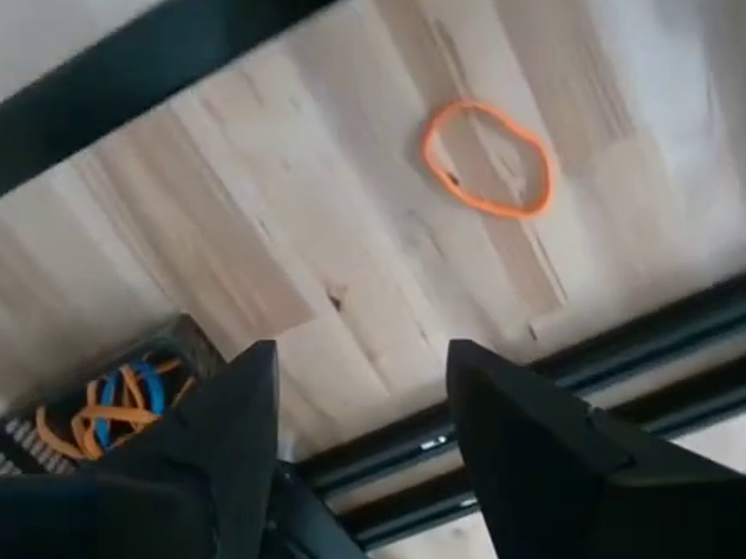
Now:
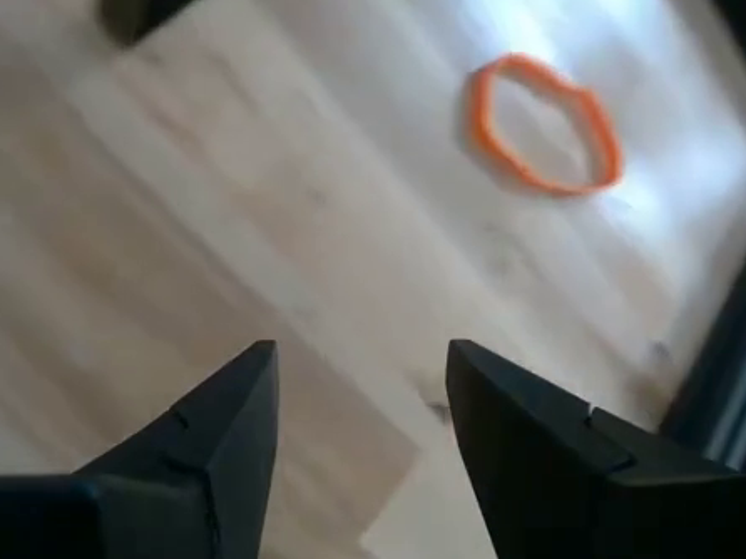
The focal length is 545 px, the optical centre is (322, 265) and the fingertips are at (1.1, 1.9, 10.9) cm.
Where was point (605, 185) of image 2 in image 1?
[529, 212]
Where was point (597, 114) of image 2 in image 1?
[548, 157]
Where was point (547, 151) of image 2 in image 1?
[485, 175]
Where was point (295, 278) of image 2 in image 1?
[263, 205]
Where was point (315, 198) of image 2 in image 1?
[285, 166]
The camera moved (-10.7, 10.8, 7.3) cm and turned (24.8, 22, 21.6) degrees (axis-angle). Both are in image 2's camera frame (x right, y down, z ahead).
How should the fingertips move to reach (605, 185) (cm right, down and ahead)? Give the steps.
Same point in image 1: (529, 212)
Lens distortion: small
Without the rotation = (529, 212) rotated by (-24.8, -22, -21.6) degrees = (327, 415)
Parallax in x = 327 - 605 = -278 px
Pixels from centre = 327 - 322 = 5 px
Depth = (focal length · move right - pixels from centre · move ahead) / parallax = (545 · (-10.7) - 5 · 7.3) / (-278) = (-5831.5 - 36.5) / (-278) = -5868 / (-278) = 21.1 cm
Right of the camera = (x - centre x) · depth / focal length = (605 - 322) · 21.1 / 545 = 11.0 cm
Down from the camera = (y - centre y) · depth / focal length = (185 - 265) · 21.1 / 545 = -3.1 cm
Offset = (right, down, depth) - fingertips = (11.0, -3.1, 21.1) - (1.1, 1.9, 10.9) = (9.9, -5.0, 10.2) cm
Would the fingertips close on that exact spot? no
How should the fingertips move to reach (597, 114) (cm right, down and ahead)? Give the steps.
Same point in image 1: (548, 157)
Lens distortion: small
Without the rotation = (548, 157) rotated by (-24.8, -22, -21.6) degrees = (320, 361)
Parallax in x = 320 - 597 = -277 px
Pixels from centre = 320 - 322 = -2 px
Depth = (focal length · move right - pixels from centre · move ahead) / parallax = (545 · (-10.7) - (-2) · 7.3) / (-277) = (-5831.5 - (-14.6)) / (-277) = -5816.9 / (-277) = 21.0 cm
Right of the camera = (x - centre x) · depth / focal length = (597 - 322) · 21.0 / 545 = 10.6 cm
Down from the camera = (y - centre y) · depth / focal length = (114 - 265) · 21.0 / 545 = -5.8 cm
Offset = (right, down, depth) - fingertips = (10.6, -5.8, 21.0) - (1.1, 1.9, 10.9) = (9.5, -7.7, 10.1) cm
Would the fingertips close on that exact spot? no
